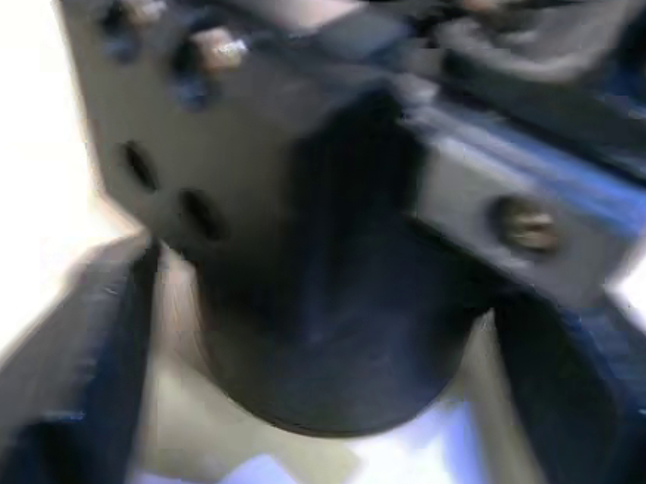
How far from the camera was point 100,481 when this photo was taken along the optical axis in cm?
6.2

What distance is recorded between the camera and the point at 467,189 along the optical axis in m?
0.05

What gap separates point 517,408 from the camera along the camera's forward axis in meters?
0.08

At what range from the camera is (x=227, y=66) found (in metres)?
0.05

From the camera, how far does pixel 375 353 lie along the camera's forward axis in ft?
0.25

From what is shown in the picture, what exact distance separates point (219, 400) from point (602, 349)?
0.06 meters

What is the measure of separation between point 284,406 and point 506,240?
0.04 meters

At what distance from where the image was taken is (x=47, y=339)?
0.06 m

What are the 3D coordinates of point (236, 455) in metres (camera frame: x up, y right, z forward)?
(-0.033, -0.013, 0.089)

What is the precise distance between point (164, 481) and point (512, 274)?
0.06 meters

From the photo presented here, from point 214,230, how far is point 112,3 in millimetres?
25

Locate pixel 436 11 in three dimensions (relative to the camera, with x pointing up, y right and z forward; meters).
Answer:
(0.024, 0.012, 0.059)

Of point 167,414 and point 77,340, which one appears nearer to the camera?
point 77,340

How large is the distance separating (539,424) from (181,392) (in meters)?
0.05

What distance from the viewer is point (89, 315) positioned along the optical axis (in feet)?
0.22

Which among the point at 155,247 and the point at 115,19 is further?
the point at 155,247

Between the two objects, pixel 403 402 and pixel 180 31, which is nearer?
pixel 180 31

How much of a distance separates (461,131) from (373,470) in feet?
0.19

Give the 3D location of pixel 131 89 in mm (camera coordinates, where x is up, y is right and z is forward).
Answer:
(17, -21, 60)

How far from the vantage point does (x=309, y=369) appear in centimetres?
7.5

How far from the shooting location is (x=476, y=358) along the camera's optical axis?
10.0cm
